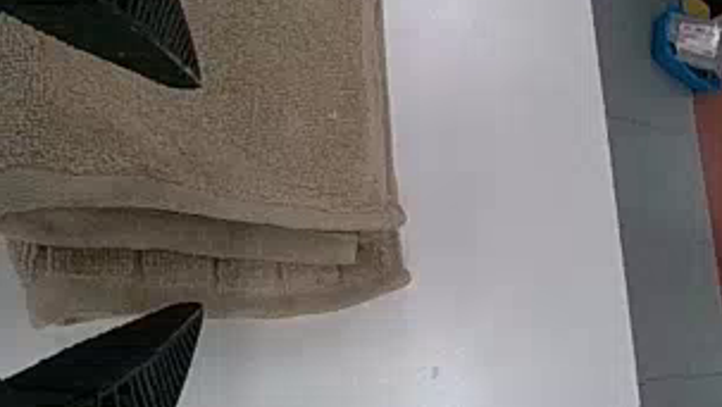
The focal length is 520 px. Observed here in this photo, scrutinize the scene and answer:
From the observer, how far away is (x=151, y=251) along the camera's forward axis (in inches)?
8.41

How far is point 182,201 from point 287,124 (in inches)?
2.55

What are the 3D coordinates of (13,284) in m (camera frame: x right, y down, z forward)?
(-0.132, 0.031, 0.205)

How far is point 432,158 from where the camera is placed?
0.981ft

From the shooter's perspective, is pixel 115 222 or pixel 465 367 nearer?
pixel 115 222

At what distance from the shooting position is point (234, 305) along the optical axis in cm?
22.8

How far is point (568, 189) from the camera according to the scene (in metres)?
0.343

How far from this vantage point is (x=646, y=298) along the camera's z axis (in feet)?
5.019

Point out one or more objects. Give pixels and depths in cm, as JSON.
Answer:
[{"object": "towel", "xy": [277, 65], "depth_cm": 25.1}]

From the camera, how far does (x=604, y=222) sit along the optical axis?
0.352m

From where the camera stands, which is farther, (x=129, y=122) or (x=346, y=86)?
(x=346, y=86)

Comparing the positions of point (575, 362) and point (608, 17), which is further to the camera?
point (608, 17)

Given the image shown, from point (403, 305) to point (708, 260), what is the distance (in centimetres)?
186.1

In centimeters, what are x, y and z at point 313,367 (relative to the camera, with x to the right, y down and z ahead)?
(-2.2, 7.8, 24.8)

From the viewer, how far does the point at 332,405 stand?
24.9 cm

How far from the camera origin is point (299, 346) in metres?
0.247

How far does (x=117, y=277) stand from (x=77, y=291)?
0.046ft

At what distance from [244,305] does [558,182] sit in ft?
0.729
